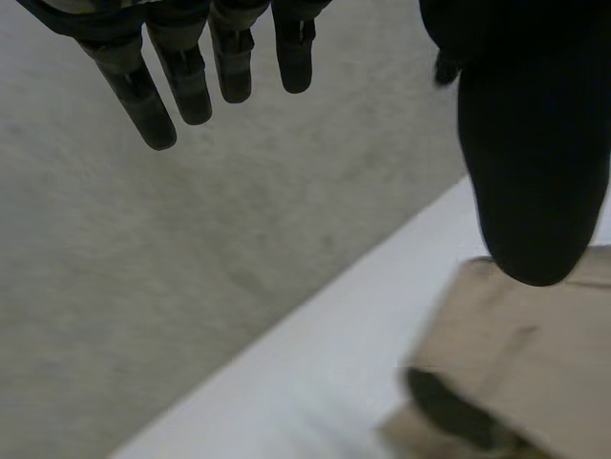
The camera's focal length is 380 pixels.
**How far does the point at (119,372) sit from the grey wall seen at (191,248)? Answer in a sentence.**
Measured in 3D, the distance from the grey wall seen at (191,248) to the point at (119,372) is 21.0cm.

**Estimate how far the point at (374,67) lies from the point at (347,159) in the physical scene. Answer in a sentence.**
As the crow flies, the point at (347,159) to the point at (374,67) is 20.9cm.

**Judging from the image, how far is the point at (239,192) from the point at (262,279)? Answer in a sentence.**
The estimated distance from the point at (262,279) to the point at (239,192) is 15.3cm.

**Tell which is farther away: the point at (304,125) or the point at (119,372). Answer in a sentence.**
Seen from the camera, of the point at (304,125) and the point at (119,372) the further one is the point at (304,125).

**Tell me how far into the scene the grey wall seen at (191,248) sits, measured from the camera. Answer in a sentence.**
The grey wall seen at (191,248) sits 60.3cm from the camera.

**Measure the straight-line distance from the point at (111,183) to the point at (304,125). Answer in a sentence.**
distance from the point at (111,183) to the point at (304,125) is roughly 34.1cm

**what is distance of the point at (239,192) to the camera
Answer in a sentence.**
In camera coordinates, the point at (239,192) has a depth of 63.9cm.

